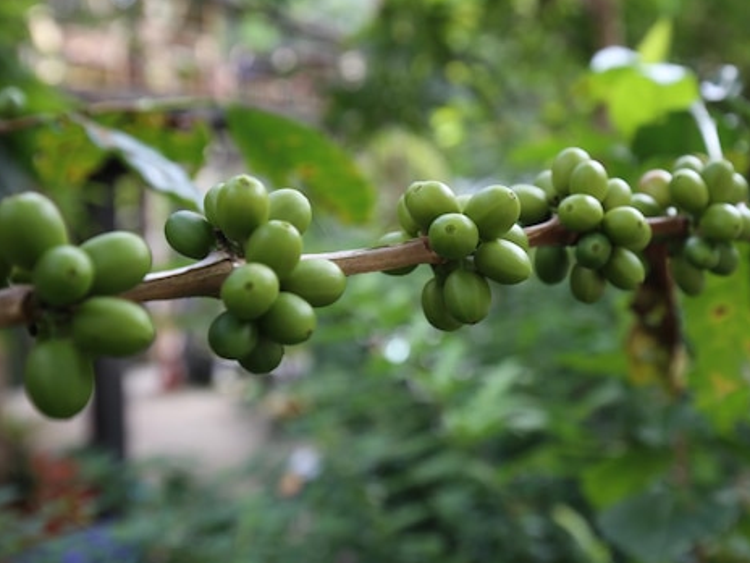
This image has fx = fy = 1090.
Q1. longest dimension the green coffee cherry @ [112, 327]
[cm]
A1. 1.5 cm.

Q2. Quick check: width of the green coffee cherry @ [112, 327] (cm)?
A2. 1.0 cm.

